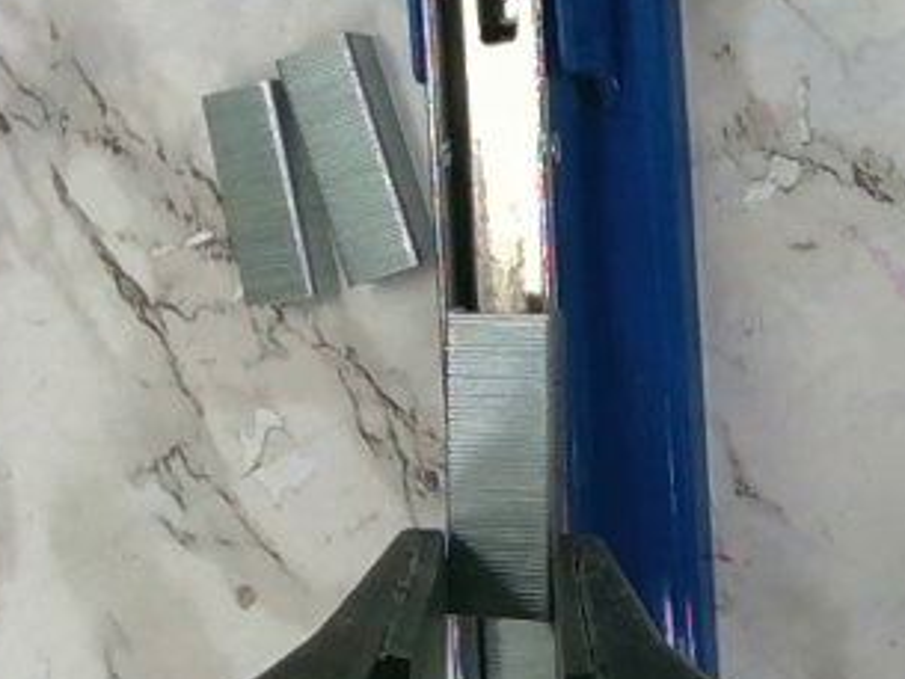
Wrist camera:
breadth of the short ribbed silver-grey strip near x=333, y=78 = 0.015 metres.
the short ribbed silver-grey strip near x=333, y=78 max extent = 0.035 metres.
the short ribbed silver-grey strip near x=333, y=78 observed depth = 0.186 metres.
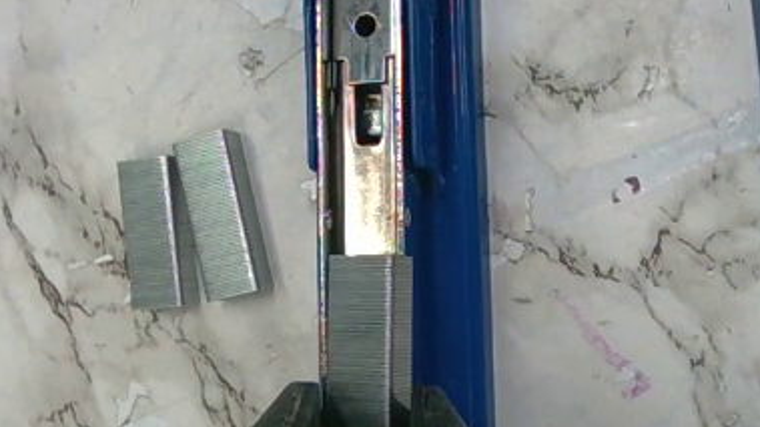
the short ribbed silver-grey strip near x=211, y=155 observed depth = 0.184 metres.
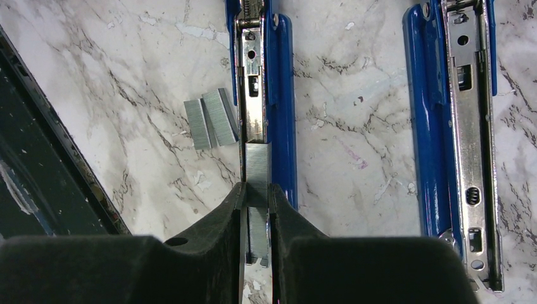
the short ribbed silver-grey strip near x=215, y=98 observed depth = 0.170 metres.
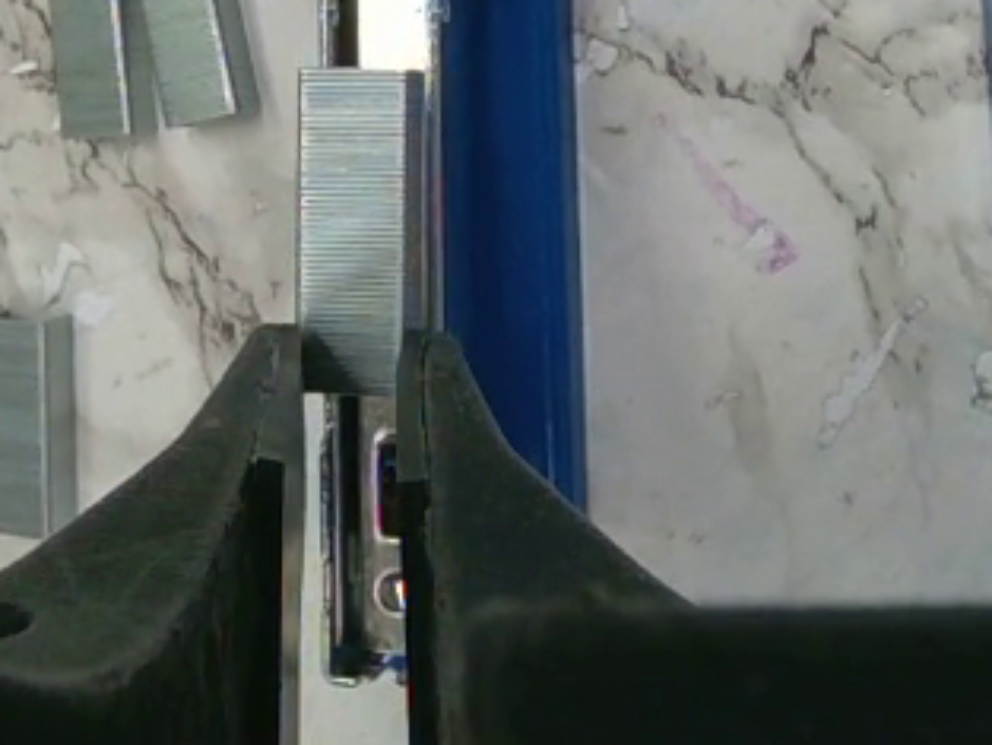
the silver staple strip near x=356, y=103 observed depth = 0.147 metres.
